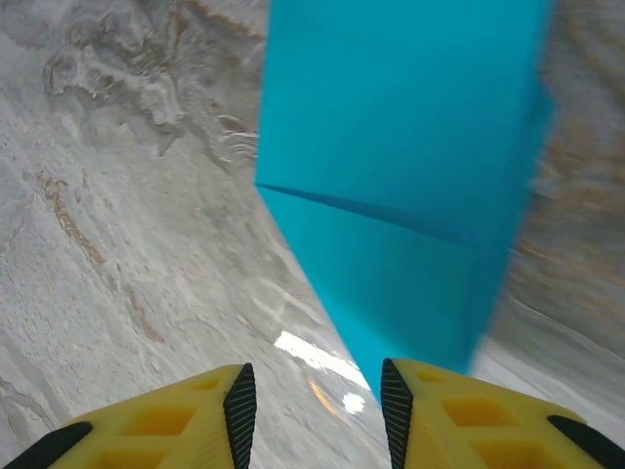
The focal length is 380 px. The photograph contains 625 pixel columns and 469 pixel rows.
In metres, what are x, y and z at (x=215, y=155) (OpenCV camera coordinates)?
(-0.043, -0.034, 0.165)

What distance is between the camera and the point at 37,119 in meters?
0.214

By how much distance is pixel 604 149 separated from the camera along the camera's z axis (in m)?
0.108

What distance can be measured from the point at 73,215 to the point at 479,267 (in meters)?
0.204

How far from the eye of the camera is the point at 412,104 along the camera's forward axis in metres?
0.126

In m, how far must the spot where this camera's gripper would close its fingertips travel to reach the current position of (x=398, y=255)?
0.053

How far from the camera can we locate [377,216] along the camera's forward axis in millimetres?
132

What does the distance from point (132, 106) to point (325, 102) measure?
103mm

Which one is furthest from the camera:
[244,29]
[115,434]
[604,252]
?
[244,29]

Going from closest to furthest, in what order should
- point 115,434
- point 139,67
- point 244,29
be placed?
point 115,434
point 244,29
point 139,67

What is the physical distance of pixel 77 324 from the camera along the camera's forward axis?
210 millimetres

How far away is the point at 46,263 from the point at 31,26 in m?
0.133

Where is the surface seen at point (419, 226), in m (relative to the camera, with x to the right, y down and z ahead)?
(0.035, -0.003, 0.125)

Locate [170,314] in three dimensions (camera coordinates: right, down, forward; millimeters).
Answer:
(-68, 38, 181)

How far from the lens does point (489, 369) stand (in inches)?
4.88

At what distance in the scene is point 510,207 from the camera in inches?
4.62

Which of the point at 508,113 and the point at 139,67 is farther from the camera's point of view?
the point at 139,67

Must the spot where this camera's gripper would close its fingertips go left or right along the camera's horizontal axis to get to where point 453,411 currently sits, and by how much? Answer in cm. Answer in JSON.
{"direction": "right", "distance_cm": 2.5}

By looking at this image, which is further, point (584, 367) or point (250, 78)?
point (250, 78)

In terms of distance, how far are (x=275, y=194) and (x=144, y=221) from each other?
0.075 m

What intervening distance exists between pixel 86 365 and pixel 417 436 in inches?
8.13

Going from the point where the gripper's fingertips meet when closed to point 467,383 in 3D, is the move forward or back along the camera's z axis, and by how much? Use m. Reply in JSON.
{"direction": "back", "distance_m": 0.018}

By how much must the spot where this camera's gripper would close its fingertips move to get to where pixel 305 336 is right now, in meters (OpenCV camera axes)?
(-0.004, 0.005, 0.058)

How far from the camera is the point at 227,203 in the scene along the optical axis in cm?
16.3

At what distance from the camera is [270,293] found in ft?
0.515

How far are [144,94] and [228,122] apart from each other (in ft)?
0.170

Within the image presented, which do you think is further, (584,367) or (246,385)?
(584,367)
